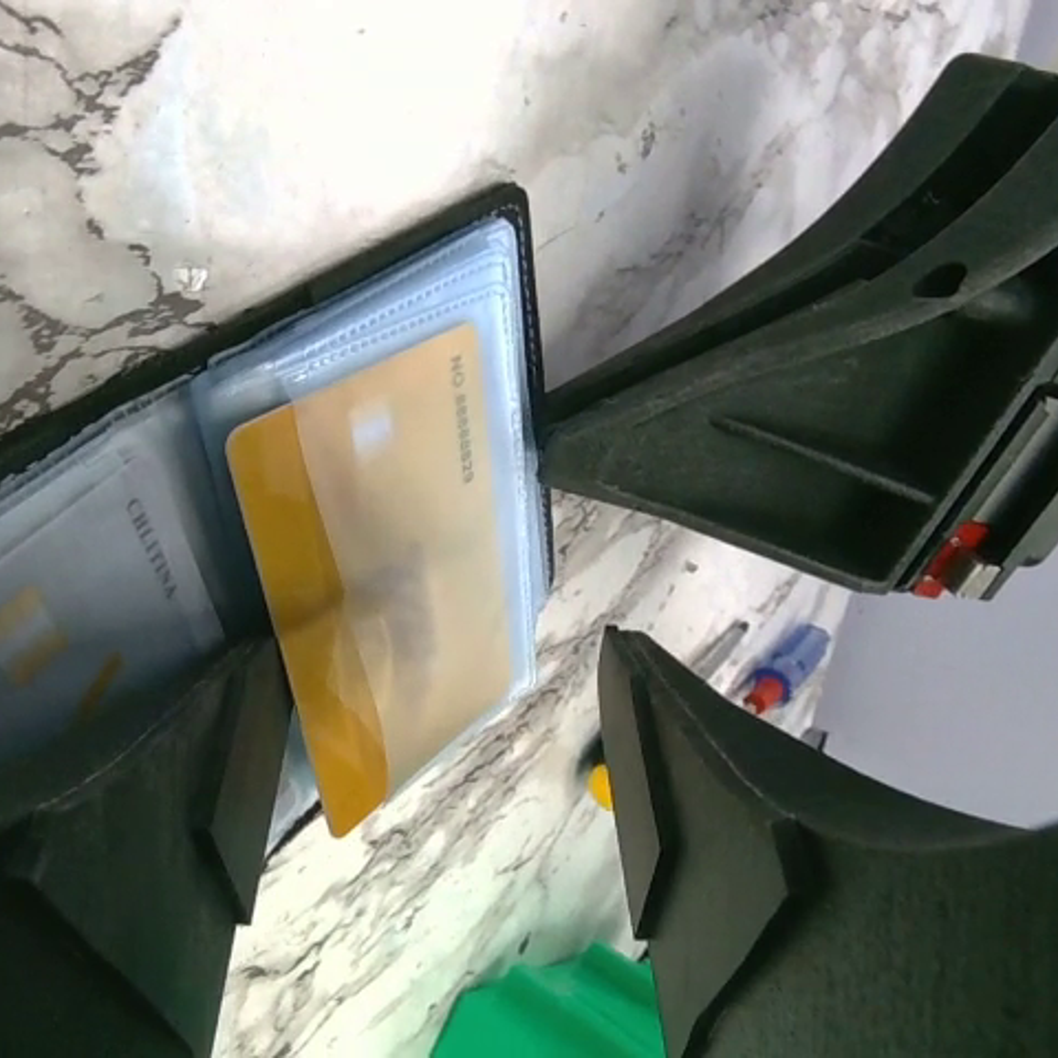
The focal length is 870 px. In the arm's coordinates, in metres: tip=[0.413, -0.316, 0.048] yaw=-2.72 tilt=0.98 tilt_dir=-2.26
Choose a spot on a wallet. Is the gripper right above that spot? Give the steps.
Wallet: pixel (40, 662)
Going straight down, the gripper lands at: (382, 622)
Gap right in the picture ≈ -0.054 m
Gap up in the picture ≈ 0.017 m (measured parallel to the ground, though from here the point appears below the landing spot)
Picture right, in the arm's axes = (cos(yaw), sin(yaw)) = (cos(-2.72), sin(-2.72)) = (-0.912, -0.409)
Picture up, in the arm's axes = (-sin(yaw), cos(yaw)) = (0.409, -0.912)
Move = gap right × picture right + gap up × picture up = -0.054 × (-0.912, -0.409) + 0.017 × (0.409, -0.912) = (0.056, 0.007) m
New position = tip + move = (0.413, -0.316) + (0.056, 0.007) = (0.469, -0.309) m
Length of the move = √(0.056² + 0.007²) = 0.056 m
Lined up (within 0.02 m)? 0.056 ≥ 0.02, so no
